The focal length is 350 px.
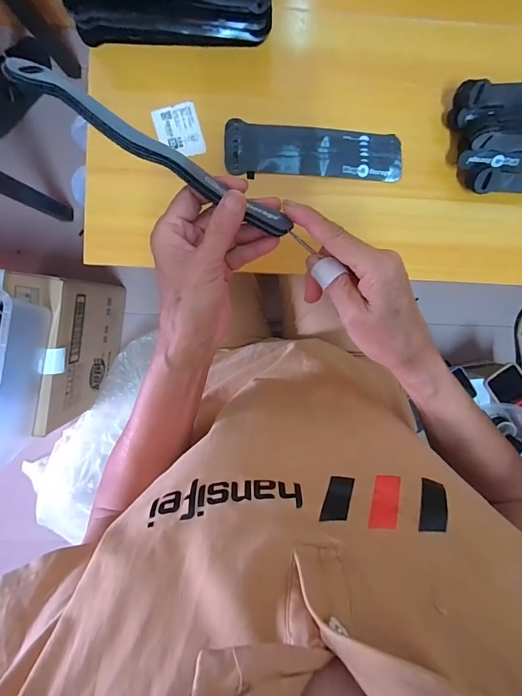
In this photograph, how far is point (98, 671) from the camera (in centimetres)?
17.3

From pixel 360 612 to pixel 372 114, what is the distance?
0.506 m

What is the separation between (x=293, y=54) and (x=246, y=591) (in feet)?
1.831

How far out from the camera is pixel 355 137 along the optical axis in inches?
14.95

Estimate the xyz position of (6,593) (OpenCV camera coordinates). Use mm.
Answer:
(-162, 155, 249)

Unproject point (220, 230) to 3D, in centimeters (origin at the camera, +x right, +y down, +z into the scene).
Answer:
(-2.6, -7.9, 22.8)

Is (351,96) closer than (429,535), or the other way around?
(429,535)

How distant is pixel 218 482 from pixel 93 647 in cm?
9.1

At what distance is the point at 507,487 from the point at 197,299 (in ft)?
0.953

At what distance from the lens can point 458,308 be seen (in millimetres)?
918

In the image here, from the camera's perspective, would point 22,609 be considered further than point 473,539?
Yes

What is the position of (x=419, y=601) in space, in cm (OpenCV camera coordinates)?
(7.5, 11.7, 17.3)

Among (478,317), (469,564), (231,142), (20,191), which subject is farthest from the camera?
(478,317)

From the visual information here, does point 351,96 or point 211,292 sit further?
point 351,96

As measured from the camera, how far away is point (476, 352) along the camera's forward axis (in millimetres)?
902

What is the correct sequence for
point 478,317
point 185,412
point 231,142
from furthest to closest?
1. point 478,317
2. point 231,142
3. point 185,412

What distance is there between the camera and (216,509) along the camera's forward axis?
0.720 ft

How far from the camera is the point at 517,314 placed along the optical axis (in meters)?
0.888

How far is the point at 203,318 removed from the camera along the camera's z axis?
0.797 feet

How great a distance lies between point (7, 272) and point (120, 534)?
22.86 inches

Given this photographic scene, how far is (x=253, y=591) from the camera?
0.575 feet

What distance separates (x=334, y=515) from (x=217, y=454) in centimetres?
9.0

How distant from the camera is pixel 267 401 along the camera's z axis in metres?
0.322
